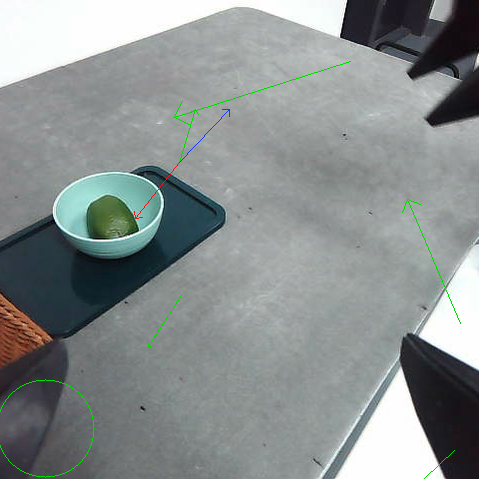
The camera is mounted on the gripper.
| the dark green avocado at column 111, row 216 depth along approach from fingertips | 40.4 cm |
